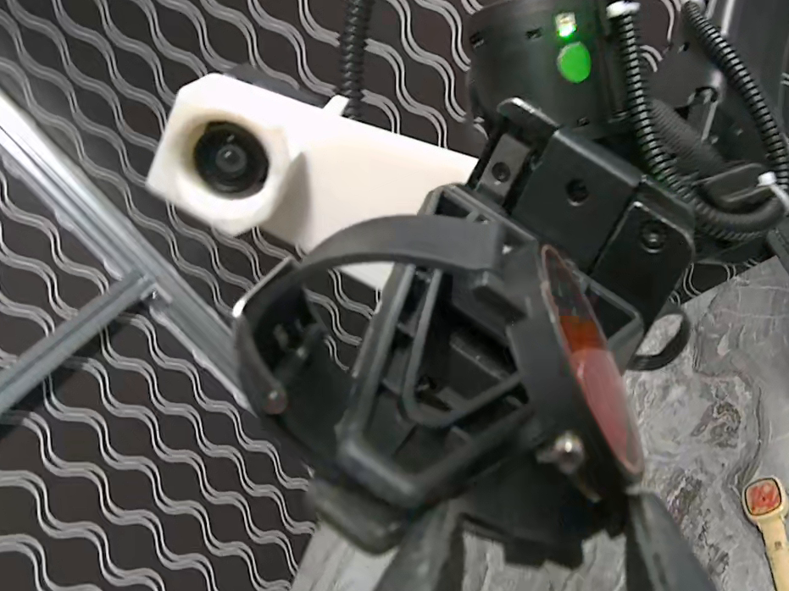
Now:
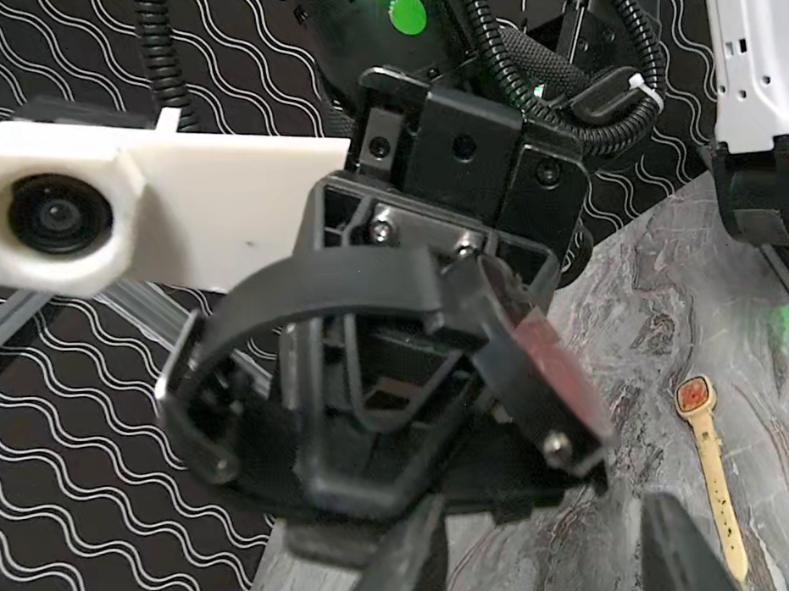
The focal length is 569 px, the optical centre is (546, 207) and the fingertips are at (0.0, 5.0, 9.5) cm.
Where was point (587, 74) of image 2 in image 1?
[721, 161]
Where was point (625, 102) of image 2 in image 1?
[753, 195]
